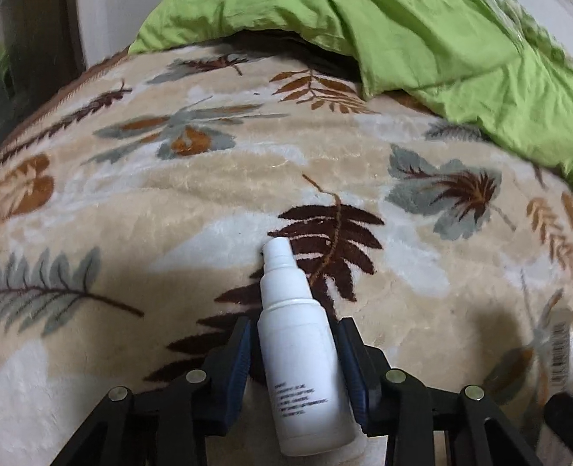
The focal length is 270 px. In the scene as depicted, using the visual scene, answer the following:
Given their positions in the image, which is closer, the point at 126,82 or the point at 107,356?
the point at 107,356

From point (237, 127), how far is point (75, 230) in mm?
150

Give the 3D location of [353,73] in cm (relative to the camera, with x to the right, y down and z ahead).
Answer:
(9.3, -23.1, 32.9)

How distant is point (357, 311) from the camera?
127 millimetres

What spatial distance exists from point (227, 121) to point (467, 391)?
0.244m

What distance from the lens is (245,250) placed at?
13.9cm

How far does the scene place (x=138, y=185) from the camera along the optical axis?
0.159 metres

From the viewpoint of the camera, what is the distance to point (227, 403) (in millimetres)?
66

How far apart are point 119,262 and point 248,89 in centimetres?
23.5

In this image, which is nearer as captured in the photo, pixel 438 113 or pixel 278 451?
pixel 278 451

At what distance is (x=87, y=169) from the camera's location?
0.172m

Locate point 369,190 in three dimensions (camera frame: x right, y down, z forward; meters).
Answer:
(0.058, -0.030, 0.180)

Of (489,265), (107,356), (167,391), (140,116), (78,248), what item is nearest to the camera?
(167,391)

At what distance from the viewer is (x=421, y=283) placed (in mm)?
141

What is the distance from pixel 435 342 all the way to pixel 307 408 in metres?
0.084

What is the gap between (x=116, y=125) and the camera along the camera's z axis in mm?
214

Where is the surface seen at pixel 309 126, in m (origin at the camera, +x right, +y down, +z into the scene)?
(0.019, -0.095, 0.225)

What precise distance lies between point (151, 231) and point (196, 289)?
4.6 centimetres

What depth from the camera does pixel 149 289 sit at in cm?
11.9

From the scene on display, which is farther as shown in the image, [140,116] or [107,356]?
[140,116]

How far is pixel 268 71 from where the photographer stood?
30.4 cm

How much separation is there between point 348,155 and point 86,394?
0.230m

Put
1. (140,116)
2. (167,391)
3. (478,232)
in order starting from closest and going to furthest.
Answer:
(167,391) → (478,232) → (140,116)
